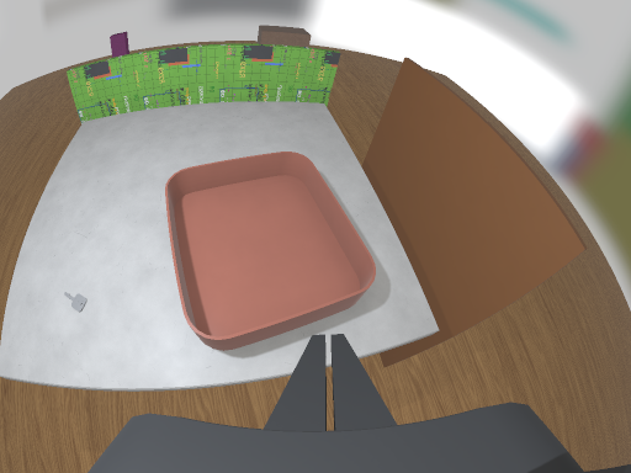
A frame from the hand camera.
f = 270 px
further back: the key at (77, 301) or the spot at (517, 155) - The spot at (517, 155).
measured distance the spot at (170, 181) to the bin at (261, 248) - 20 centimetres.
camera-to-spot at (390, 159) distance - 91 centimetres.
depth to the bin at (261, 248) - 44 centimetres.
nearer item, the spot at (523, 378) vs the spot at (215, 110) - The spot at (215, 110).
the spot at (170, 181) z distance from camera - 41 centimetres.
